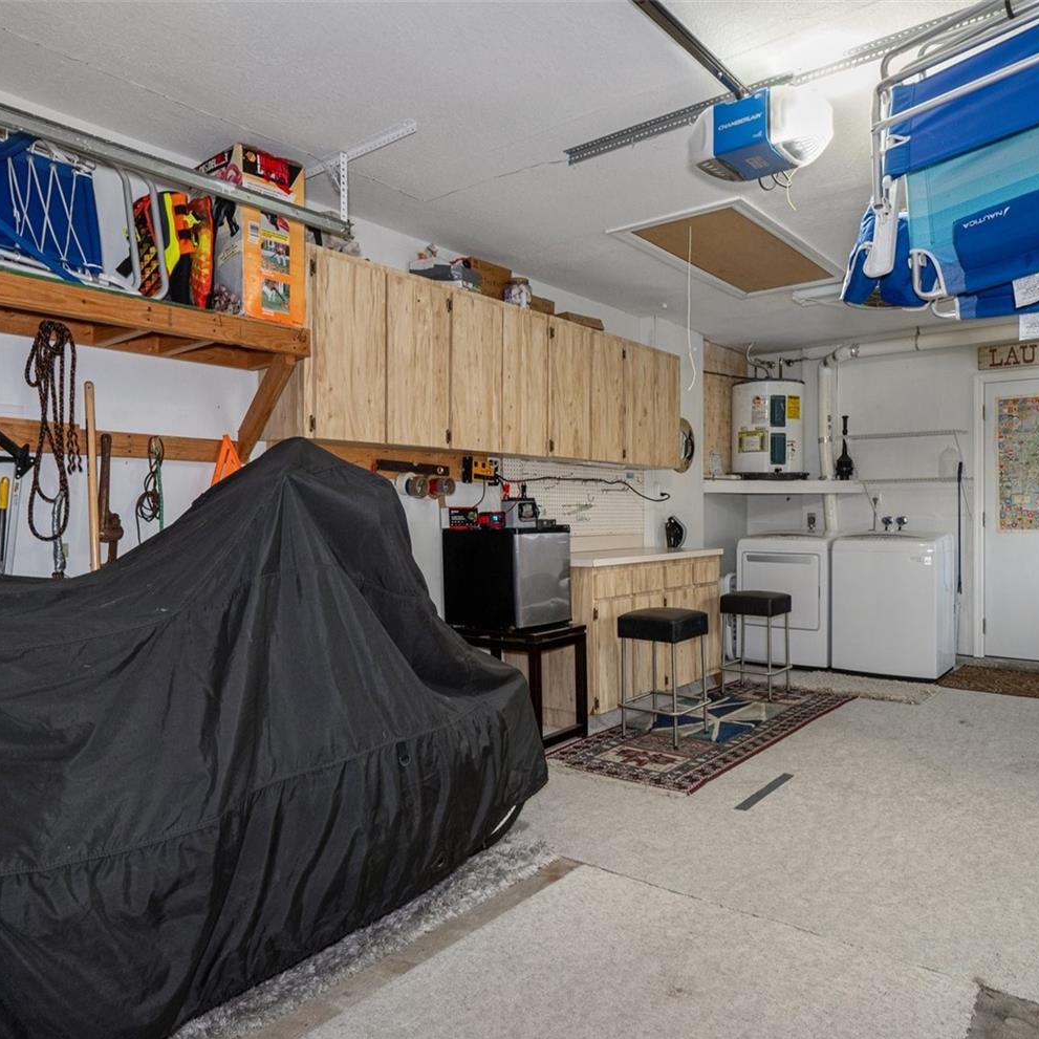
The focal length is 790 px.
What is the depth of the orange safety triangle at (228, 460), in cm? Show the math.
Edges: (226, 434), (216, 484)
True size ≈ 20.4 cm
Apparent size = √((226 − 216)² + (484 − 434)²) = 51 px
Distance from the camera = focal length × true size ÷ apparent size = 790 × 20.4 ÷ 51 = 316.0 cm
